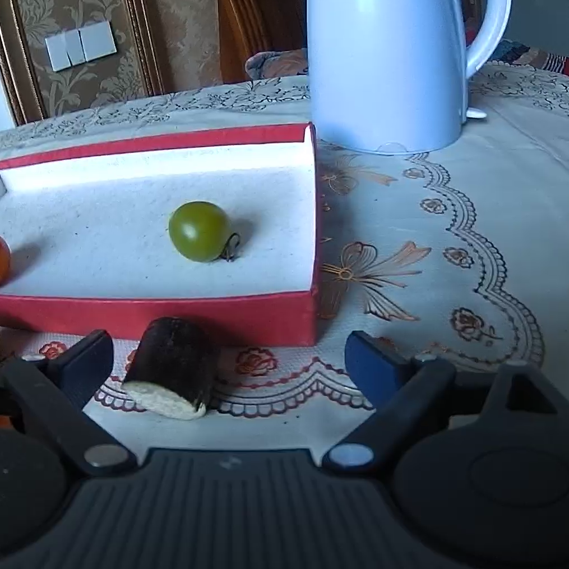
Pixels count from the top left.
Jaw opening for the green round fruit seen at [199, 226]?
3.4 centimeters
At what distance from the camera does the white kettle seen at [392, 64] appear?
30.0 centimeters
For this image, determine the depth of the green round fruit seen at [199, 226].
22.2 centimeters
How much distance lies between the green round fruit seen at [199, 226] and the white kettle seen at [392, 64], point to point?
21.3 centimeters
